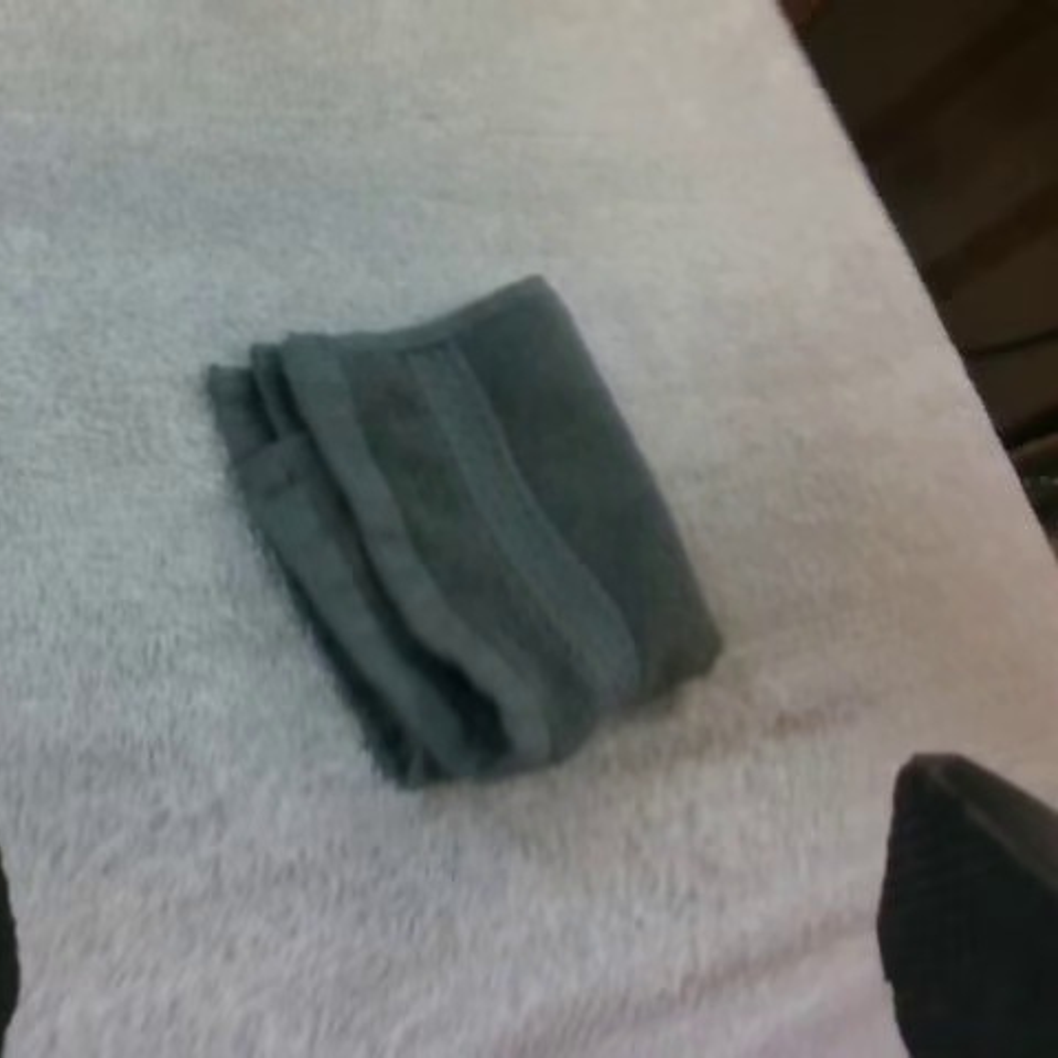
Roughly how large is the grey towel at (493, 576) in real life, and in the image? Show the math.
True span: about 15.1 cm
Opposite edges: (370, 335), (579, 743)
Apparent span = sqrt((579 - 370)^2 + (743 - 335)^2) = 458 px
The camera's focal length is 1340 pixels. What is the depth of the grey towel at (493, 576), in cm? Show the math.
Depth = focal length * true span / apparent span = 1340 * 15.1 / 458 = 44.2 cm
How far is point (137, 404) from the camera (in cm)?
39.8
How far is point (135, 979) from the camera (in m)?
0.324
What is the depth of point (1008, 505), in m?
0.661
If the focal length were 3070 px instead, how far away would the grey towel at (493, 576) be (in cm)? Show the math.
Depth = focal length * true span / apparent span = 3070 * 15.1 / 458 = 101.2 cm
